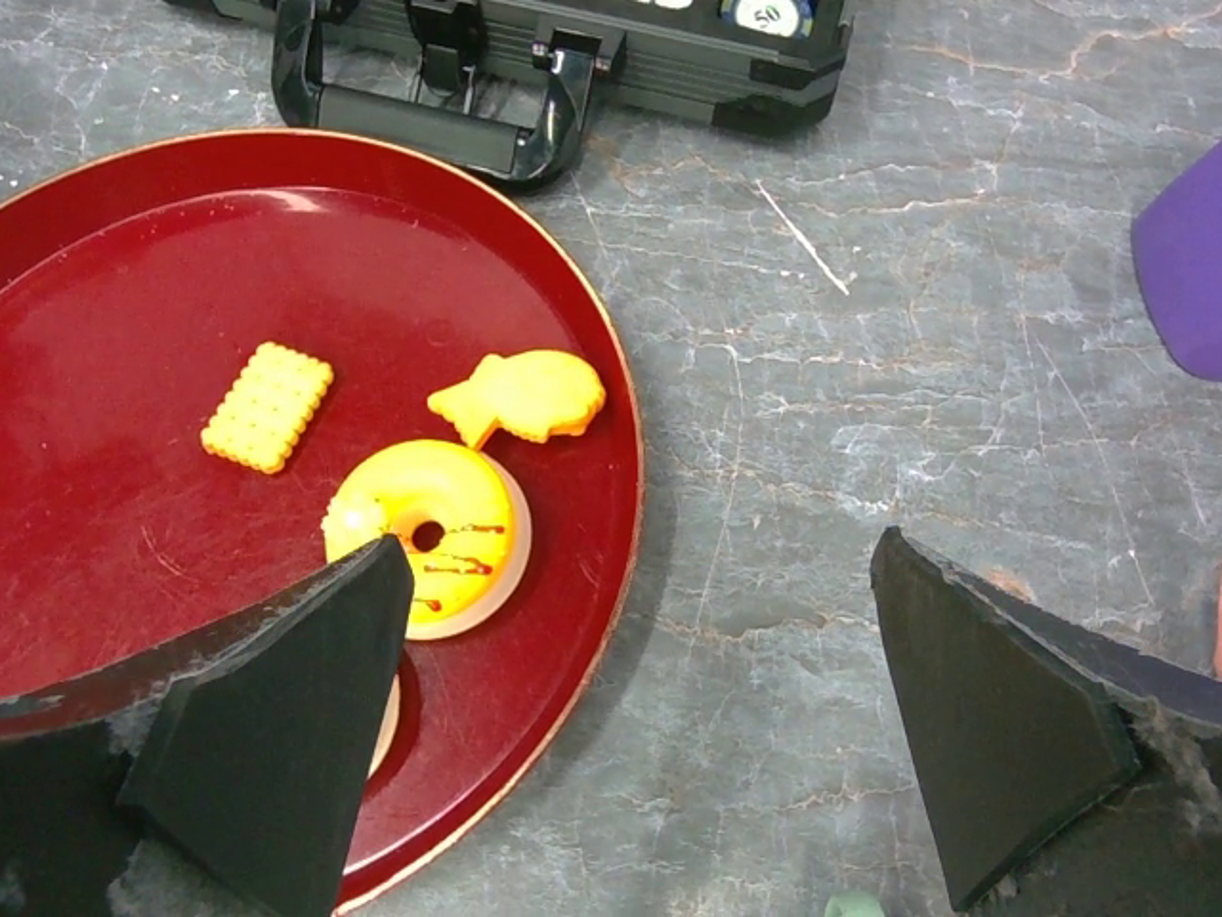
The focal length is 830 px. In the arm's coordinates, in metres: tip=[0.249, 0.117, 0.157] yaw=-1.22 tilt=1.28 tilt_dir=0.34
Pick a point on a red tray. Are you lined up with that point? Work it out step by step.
Red tray: pixel (54, 535)
Spot straight below the gripper: (632, 675)
Offset right in the image: about -0.209 m
Offset up in the image: about 0.048 m
Image right, in the arm's axes = (cos(yaw), sin(yaw)) = (cos(-1.22), sin(-1.22)) = (0.344, -0.939)
Image up, in the arm's axes = (-sin(yaw), cos(yaw)) = (0.939, 0.344)
Move = offset right * image right + offset up * image up = -0.209 * (0.344, -0.939) + 0.048 * (0.939, 0.344) = (-0.027, 0.213) m
Goal = tip + move = (0.249, 0.117) + (-0.027, 0.213) = (0.222, 0.330) m
Length of the move = sqrt((-0.027)^2 + 0.213^2) = 0.215 m
Lined up (within 0.02 m)? 0.215 >= 0.02, so no
